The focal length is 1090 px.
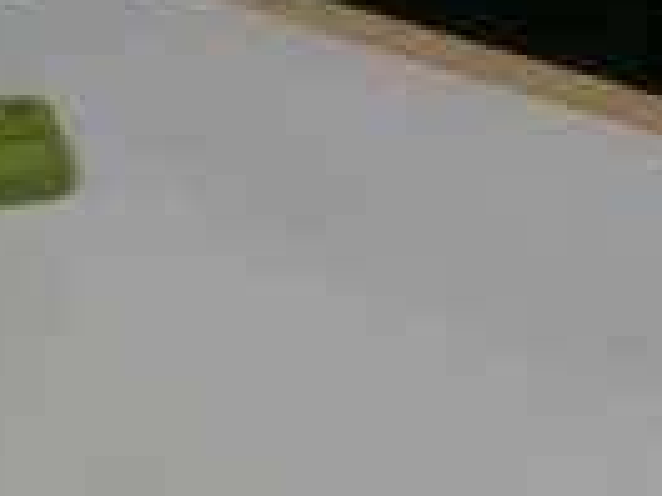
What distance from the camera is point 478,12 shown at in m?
1.708

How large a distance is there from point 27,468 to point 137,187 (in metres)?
0.161

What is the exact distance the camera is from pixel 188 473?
267 millimetres

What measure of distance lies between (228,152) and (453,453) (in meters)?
0.201

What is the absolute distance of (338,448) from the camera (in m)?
0.277

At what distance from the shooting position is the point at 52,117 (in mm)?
432

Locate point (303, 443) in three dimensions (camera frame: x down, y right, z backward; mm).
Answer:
(51, -7, -279)

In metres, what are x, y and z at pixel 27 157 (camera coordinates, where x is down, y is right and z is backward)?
(-0.032, -0.111, -0.399)

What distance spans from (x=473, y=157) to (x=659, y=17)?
1.440m

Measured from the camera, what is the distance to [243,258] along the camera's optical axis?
36.4 cm

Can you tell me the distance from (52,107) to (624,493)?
0.313 meters

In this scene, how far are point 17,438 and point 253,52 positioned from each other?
0.314 meters

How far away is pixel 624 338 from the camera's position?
1.075 ft

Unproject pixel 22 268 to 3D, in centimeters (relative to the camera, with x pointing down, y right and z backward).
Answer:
(0.7, -10.0, -35.2)

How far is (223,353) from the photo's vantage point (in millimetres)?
313

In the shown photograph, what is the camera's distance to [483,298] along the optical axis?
347 mm

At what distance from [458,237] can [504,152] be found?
3.24 inches

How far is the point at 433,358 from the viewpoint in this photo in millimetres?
315
